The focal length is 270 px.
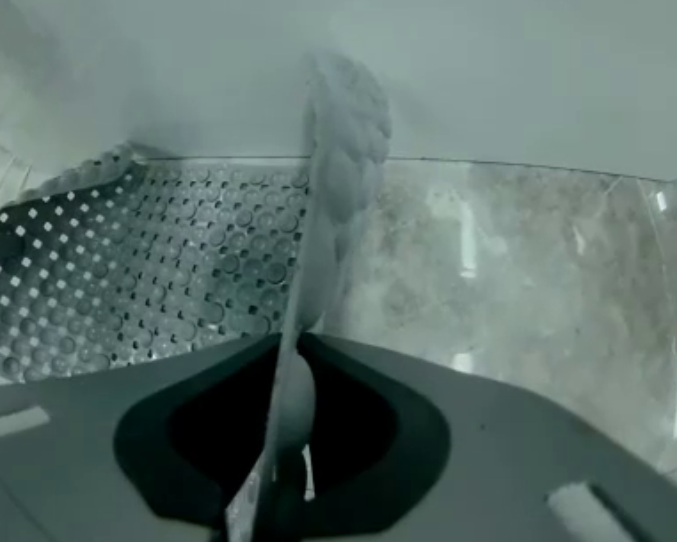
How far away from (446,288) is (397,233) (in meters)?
0.07

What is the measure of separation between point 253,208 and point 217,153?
11.3cm

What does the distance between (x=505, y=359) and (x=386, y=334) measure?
10.5cm

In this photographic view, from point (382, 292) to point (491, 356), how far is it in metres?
0.11

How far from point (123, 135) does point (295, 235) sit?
314 mm

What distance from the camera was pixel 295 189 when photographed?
0.28 m

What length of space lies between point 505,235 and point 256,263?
0.24 m

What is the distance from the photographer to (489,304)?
0.23 m

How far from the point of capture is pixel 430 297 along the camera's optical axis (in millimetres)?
238

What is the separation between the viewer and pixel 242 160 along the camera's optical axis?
0.989 ft

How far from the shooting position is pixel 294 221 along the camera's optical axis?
0.27 metres

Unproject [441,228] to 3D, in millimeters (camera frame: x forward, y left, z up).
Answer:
(248, -98, 37)

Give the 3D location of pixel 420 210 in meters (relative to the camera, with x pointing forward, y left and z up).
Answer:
(0.255, -0.080, 0.056)

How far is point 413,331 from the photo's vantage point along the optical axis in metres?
0.23

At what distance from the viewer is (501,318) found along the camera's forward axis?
0.23 metres

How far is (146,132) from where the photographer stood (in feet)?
0.91

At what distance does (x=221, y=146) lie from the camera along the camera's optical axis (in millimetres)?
297

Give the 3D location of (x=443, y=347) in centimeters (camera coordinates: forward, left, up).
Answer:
(22.6, -8.7, -6.5)
